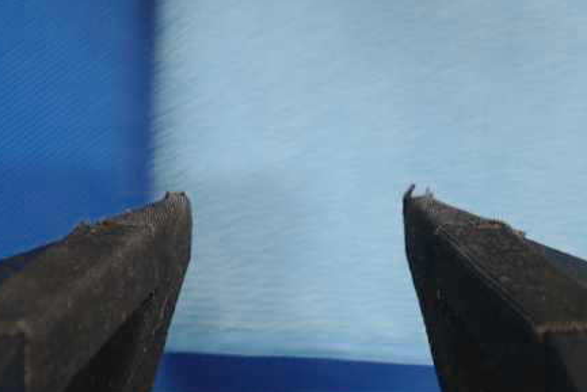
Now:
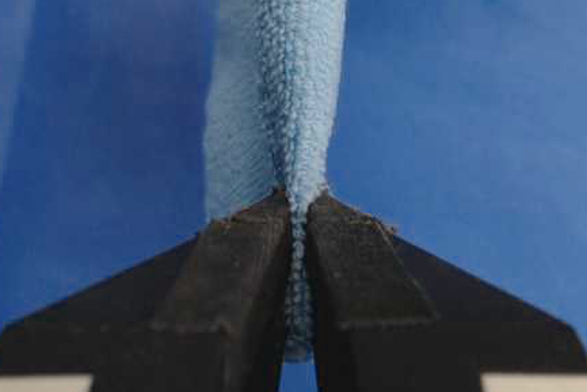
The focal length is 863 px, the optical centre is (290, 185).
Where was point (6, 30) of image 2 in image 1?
out of view
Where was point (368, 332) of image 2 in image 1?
on the gripper
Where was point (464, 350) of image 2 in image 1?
on the gripper
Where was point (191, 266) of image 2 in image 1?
on the gripper
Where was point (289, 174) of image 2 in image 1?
moved
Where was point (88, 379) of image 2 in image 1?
on the gripper
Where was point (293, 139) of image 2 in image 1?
moved
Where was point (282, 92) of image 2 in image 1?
moved
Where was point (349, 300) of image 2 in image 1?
on the gripper
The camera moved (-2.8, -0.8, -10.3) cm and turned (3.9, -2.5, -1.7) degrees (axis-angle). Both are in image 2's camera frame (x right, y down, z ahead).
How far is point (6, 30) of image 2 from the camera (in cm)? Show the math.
Same point in image 1: out of view, so can't triangulate
Depth ≈ 31.2 cm
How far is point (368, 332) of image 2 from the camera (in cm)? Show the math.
Same point in image 1: it moves with the camera, so can't triangulate
Depth ≈ 9.2 cm
